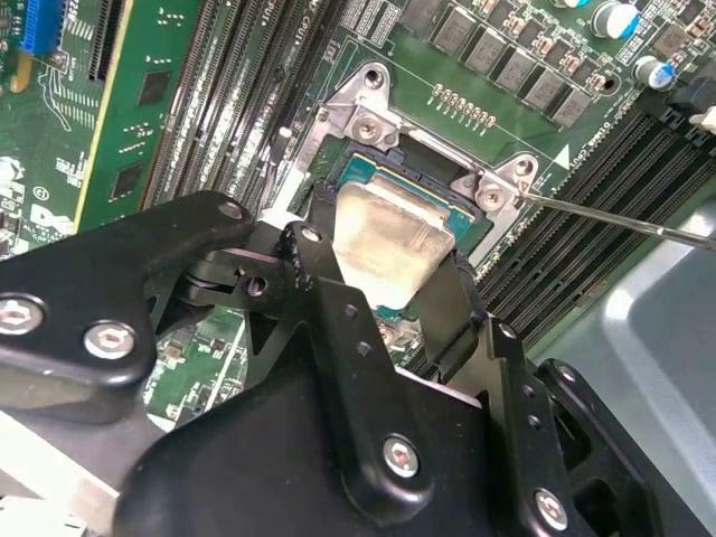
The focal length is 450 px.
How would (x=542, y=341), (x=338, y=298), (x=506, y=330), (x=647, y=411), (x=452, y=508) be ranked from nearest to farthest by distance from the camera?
(x=452, y=508) → (x=338, y=298) → (x=506, y=330) → (x=647, y=411) → (x=542, y=341)

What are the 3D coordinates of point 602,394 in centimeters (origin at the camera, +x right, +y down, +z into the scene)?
(8.8, 4.6, 15.7)

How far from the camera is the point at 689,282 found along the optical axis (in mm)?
149

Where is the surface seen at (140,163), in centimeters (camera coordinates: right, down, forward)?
(-6.4, -3.1, 13.2)

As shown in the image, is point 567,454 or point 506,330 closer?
point 567,454

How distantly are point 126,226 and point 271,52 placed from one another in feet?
0.23

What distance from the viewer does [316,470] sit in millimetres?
61

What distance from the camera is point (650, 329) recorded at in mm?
154

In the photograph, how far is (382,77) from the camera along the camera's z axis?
0.13 m

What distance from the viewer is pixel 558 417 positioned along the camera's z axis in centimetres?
10.5

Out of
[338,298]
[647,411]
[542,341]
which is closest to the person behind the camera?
[338,298]

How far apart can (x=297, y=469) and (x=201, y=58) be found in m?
0.11

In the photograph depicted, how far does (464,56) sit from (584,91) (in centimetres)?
3.8

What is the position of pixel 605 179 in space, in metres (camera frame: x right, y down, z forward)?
(0.082, -0.028, 0.144)

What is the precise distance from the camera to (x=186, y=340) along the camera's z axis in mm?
191

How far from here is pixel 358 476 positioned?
5.9 centimetres

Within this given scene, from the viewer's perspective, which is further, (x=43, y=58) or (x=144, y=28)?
(x=43, y=58)

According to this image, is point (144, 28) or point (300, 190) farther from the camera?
point (300, 190)

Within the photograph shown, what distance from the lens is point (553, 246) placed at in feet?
0.52

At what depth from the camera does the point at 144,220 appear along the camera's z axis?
0.09 m

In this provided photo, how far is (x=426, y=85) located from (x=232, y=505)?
0.12 meters

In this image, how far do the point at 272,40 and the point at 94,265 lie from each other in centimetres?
8.4

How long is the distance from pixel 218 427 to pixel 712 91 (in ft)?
0.47
